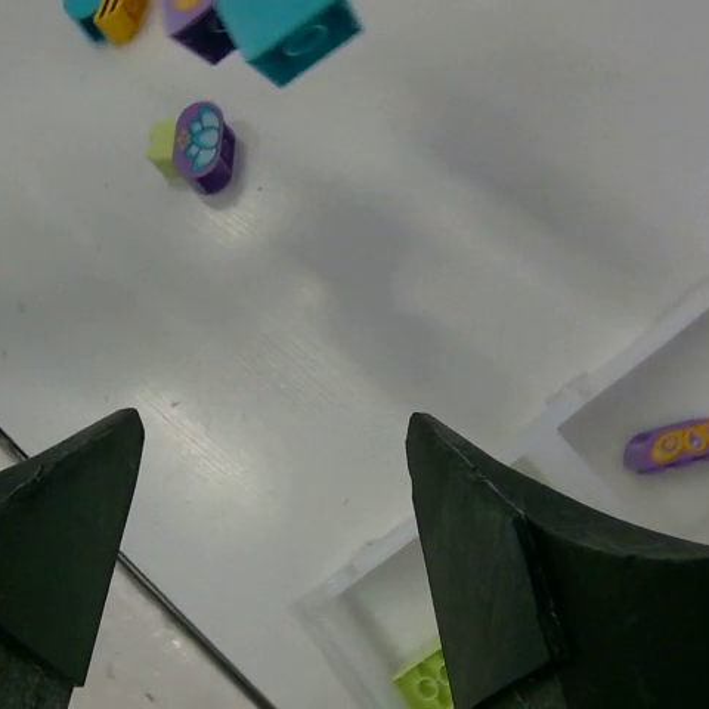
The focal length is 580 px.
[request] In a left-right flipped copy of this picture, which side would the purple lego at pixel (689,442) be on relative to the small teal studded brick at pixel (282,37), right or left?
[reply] left
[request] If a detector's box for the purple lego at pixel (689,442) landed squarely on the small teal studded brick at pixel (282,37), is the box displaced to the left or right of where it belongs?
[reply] left
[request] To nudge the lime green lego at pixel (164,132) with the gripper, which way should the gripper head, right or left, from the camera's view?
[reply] left
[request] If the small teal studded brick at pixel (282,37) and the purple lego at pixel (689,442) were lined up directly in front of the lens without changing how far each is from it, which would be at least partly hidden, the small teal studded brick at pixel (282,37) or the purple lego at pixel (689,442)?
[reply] the purple lego
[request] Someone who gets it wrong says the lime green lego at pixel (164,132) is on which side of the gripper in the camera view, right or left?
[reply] right
